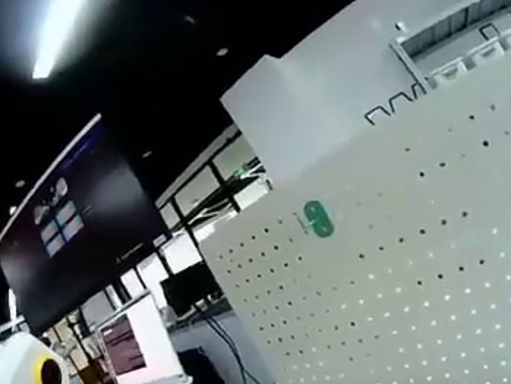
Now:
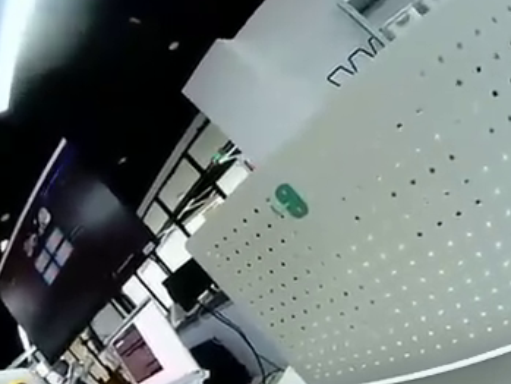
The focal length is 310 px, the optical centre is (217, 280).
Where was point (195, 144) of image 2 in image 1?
[221, 154]
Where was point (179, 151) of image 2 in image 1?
[204, 157]
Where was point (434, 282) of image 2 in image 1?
[444, 326]
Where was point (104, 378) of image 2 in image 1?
[82, 365]
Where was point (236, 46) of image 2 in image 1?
[282, 65]
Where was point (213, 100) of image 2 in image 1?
[249, 113]
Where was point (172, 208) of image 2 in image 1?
[184, 212]
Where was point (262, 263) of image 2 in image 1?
[274, 276]
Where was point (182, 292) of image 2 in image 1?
[178, 295]
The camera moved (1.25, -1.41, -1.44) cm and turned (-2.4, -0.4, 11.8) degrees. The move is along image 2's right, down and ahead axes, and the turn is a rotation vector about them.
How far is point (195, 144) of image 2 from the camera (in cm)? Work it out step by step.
Same point in image 1: (221, 154)
Lens distortion: too large to triangulate
Depth by eye ~ 391.8 cm
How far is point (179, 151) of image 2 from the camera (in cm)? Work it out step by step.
Same point in image 1: (204, 157)
Lens distortion: too large to triangulate
Depth by eye ~ 405.7 cm
